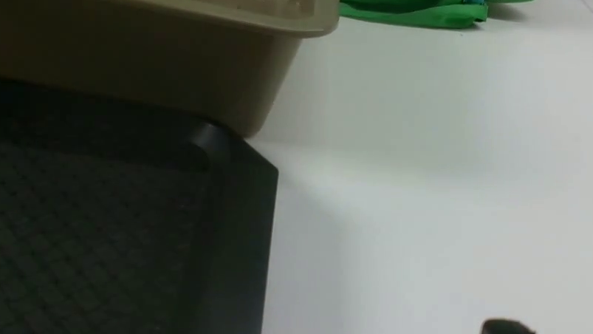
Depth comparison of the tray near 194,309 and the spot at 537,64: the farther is the spot at 537,64.
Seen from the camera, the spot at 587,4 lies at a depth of 79 cm.
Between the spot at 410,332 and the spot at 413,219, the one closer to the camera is the spot at 410,332.
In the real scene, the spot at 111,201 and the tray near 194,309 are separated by 10 cm, point to point.
